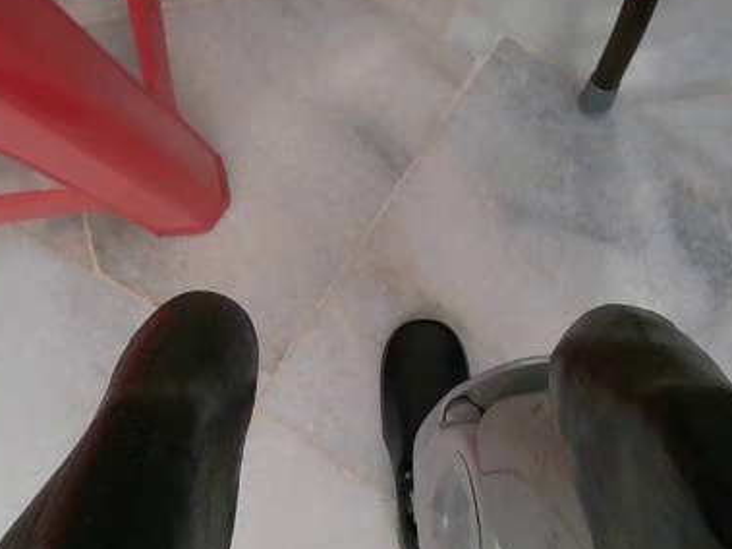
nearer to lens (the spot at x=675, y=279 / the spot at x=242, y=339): The spot at x=242, y=339.
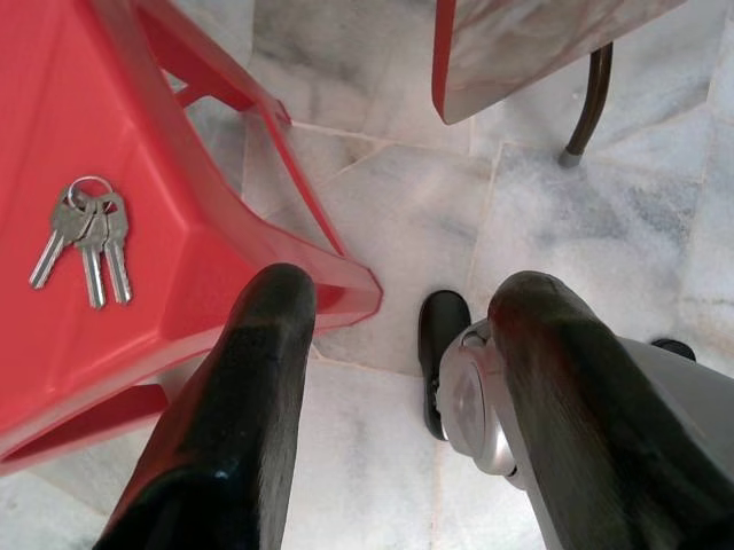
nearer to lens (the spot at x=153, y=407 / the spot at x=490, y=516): The spot at x=153, y=407.
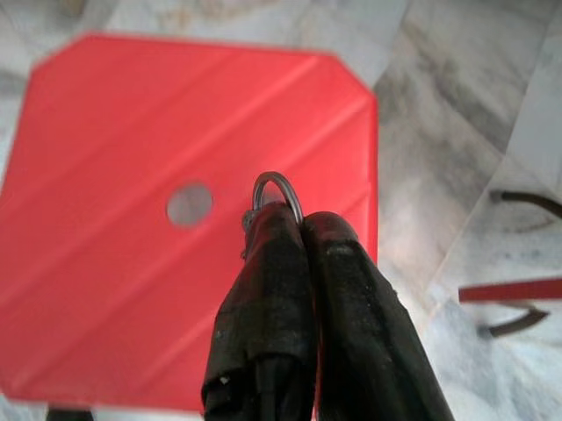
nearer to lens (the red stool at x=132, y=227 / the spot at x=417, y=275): The red stool at x=132, y=227.
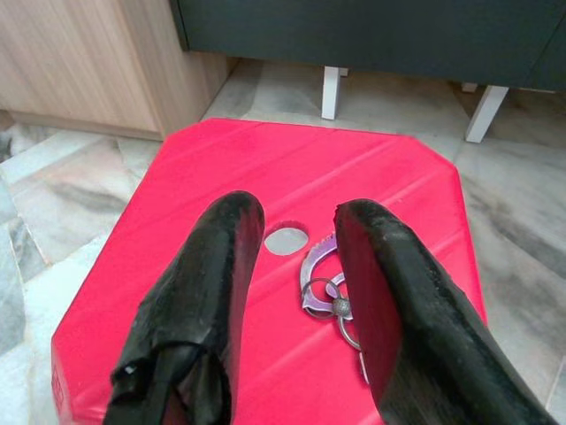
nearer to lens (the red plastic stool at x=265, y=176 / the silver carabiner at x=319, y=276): The silver carabiner.
